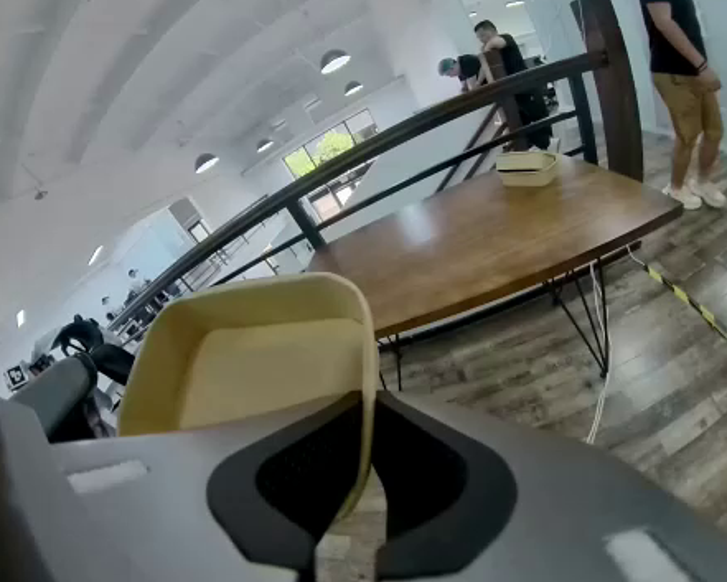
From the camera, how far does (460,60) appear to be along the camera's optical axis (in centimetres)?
194.9

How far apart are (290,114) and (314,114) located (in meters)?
0.59

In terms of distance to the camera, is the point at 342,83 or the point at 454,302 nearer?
the point at 454,302

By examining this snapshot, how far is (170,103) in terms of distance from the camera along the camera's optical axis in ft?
10.06

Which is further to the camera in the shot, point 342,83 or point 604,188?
point 342,83

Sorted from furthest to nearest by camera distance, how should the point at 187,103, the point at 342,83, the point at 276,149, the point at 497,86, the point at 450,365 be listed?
the point at 276,149
the point at 342,83
the point at 187,103
the point at 450,365
the point at 497,86

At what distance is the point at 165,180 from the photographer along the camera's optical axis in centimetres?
434.2

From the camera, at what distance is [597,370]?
0.81 meters

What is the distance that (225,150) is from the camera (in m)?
5.41

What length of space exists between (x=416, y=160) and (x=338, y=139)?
15.827 feet

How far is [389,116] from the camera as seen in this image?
5379mm

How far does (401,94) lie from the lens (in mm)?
5023

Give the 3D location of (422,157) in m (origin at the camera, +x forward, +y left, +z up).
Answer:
(2.174, -0.567, 1.290)

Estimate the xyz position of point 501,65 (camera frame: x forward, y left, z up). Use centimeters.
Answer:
(147.7, -117.5, 193.5)

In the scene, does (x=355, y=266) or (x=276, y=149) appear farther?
(x=276, y=149)

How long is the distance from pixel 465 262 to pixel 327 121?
673.3 cm

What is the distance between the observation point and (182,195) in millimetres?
4844

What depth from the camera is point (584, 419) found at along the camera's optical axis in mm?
730

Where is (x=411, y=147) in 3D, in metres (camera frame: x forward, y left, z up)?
(2.184, -0.458, 1.401)

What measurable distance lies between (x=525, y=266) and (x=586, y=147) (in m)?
1.08

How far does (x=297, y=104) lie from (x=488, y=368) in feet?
22.12

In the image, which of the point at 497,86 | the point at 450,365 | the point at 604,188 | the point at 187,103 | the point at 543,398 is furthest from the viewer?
the point at 187,103

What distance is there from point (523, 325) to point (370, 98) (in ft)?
20.93
